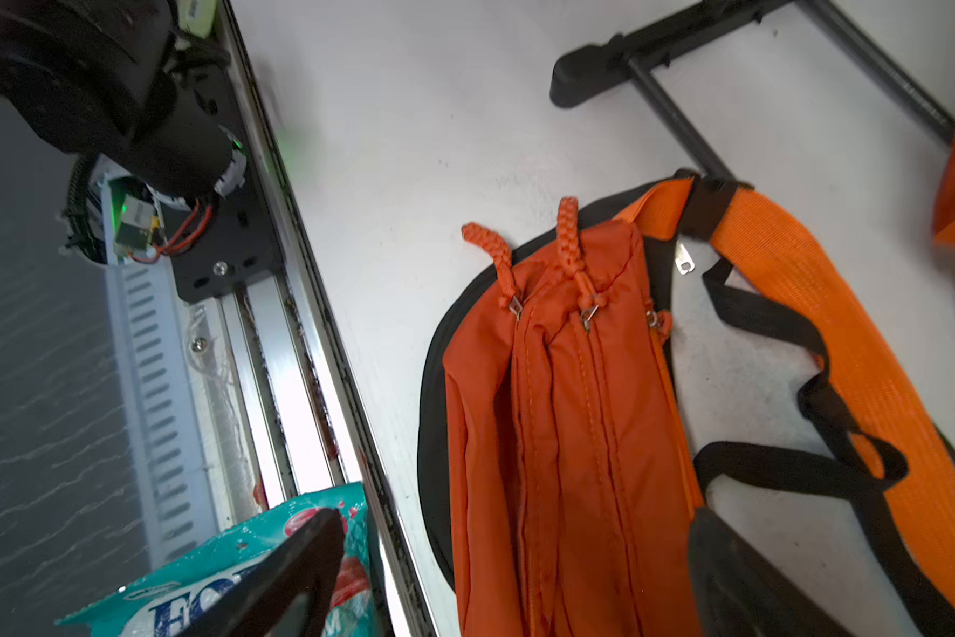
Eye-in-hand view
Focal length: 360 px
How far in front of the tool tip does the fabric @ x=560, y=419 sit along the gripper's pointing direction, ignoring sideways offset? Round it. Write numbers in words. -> four inches
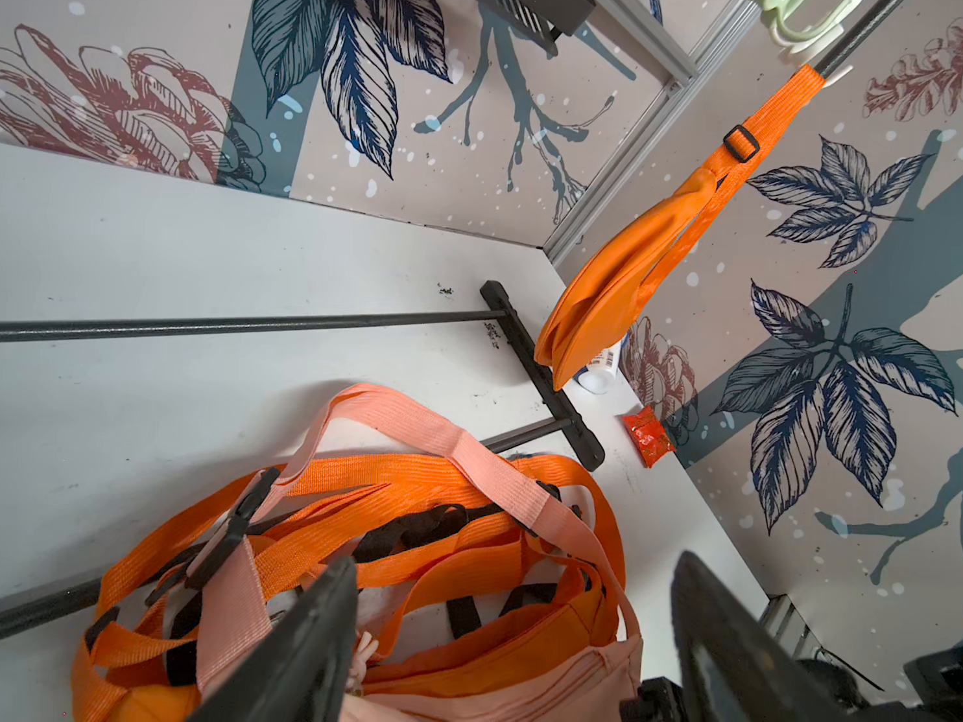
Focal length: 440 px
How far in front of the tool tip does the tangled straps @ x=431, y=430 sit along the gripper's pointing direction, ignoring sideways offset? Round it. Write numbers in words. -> twelve inches
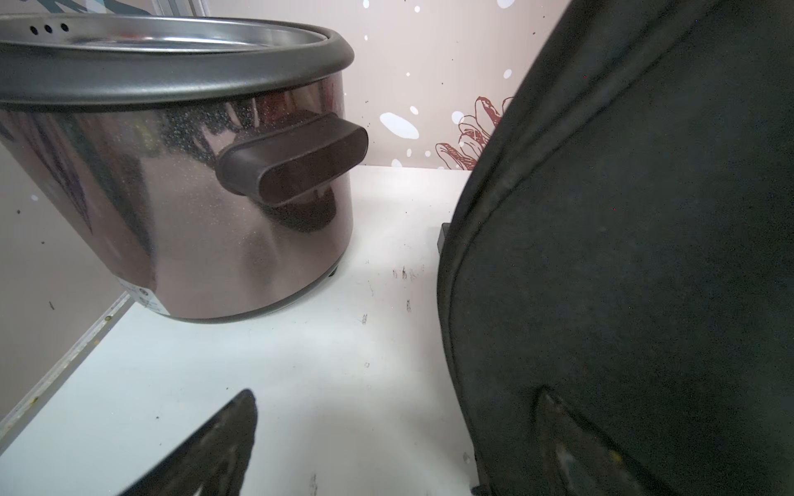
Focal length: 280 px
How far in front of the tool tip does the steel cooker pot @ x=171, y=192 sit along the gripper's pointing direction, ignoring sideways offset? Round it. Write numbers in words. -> three inches
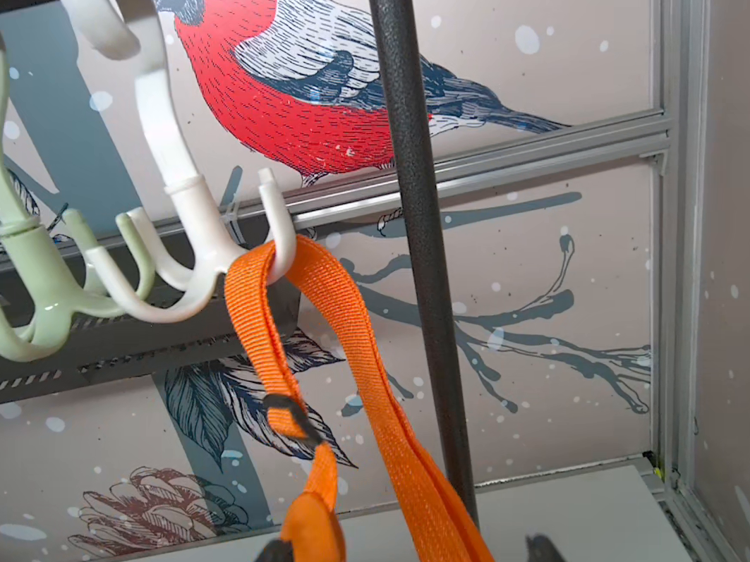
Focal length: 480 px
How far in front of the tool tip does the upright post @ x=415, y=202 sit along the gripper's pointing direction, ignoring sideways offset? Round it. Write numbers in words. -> five inches
